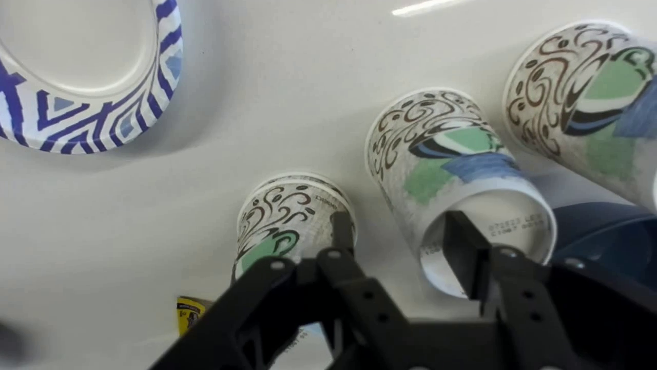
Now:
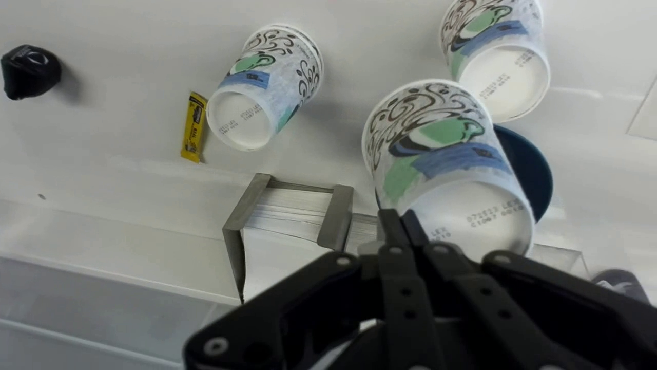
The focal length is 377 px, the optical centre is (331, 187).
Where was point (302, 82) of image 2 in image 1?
hidden
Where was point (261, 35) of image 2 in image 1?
[259, 201]
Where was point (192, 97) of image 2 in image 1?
[181, 304]
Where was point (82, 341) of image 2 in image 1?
out of view
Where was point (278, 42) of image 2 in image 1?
[290, 203]
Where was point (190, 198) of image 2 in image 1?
out of view
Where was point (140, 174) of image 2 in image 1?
out of view
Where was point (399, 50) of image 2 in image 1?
hidden
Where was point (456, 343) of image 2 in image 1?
on the gripper
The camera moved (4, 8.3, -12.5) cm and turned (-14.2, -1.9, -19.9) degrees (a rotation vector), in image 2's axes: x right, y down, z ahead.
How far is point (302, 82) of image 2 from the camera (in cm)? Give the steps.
In image 1: hidden, so can't triangulate
Estimated depth: about 36.1 cm
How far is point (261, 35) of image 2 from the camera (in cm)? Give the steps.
In image 1: (259, 201)
Lens distortion: small
Without the rotation = (259, 201) rotated by (14.2, 1.9, 19.9) degrees = (286, 84)
Shift in y = 84 - 35 = 49 px
Pixels from centre = 84 - 187 = -103 px
Depth = (focal length * move down - pixels from centre * move ahead) / shift = (377 * 8.3 - (-103) * (-12.5)) / 49 = (3129.1 - 1287.5) / 49 = 1841.6 / 49 = 37.6 cm
